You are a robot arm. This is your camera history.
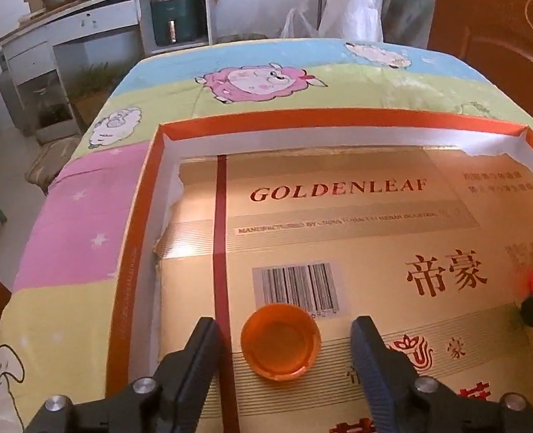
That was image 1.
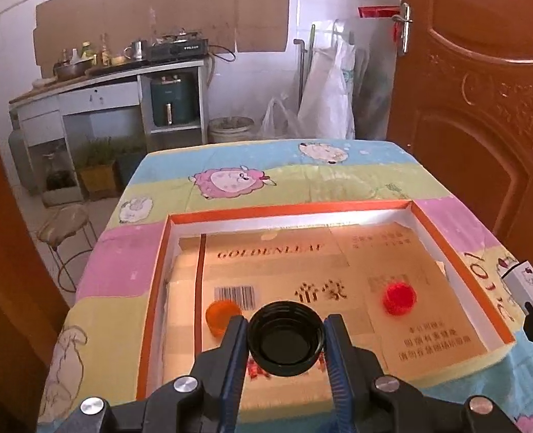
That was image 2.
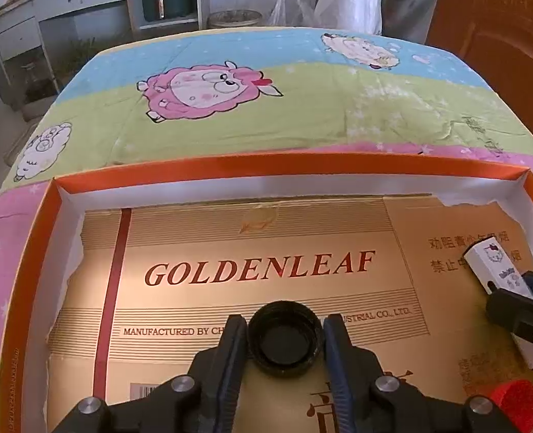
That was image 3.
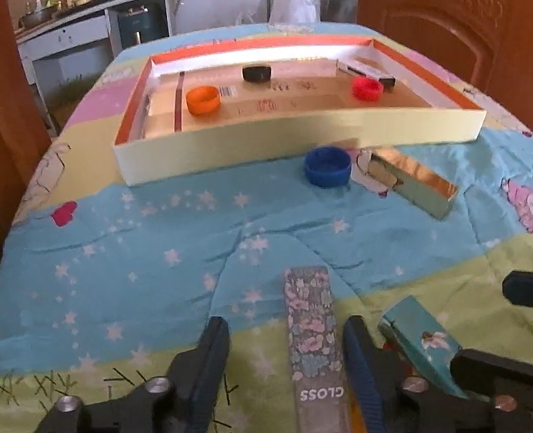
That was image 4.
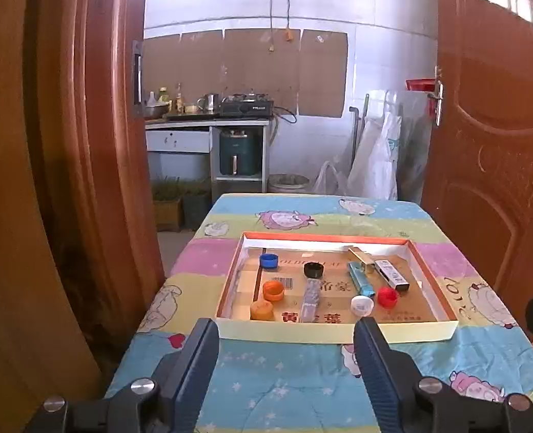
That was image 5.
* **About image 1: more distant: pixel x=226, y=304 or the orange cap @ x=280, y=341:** pixel x=226, y=304
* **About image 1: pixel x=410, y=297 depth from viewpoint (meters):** 0.130
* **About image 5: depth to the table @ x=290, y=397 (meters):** 0.276
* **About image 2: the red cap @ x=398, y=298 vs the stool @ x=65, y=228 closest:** red cap
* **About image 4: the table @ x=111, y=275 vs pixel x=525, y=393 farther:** table @ x=111, y=275
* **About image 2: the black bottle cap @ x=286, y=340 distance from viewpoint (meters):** 0.115
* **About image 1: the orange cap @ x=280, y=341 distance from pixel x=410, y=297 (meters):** 0.065
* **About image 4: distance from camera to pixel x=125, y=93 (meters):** 0.335
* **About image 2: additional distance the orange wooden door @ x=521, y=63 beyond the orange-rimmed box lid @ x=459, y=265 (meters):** 0.174
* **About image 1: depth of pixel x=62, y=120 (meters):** 1.531
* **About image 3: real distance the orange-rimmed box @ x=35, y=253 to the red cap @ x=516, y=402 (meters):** 0.235
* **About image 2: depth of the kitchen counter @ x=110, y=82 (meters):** 1.422
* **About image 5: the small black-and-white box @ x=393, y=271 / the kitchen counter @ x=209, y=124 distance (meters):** 1.562
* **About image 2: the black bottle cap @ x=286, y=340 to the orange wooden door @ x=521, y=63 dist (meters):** 0.742
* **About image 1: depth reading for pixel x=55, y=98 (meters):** 1.437
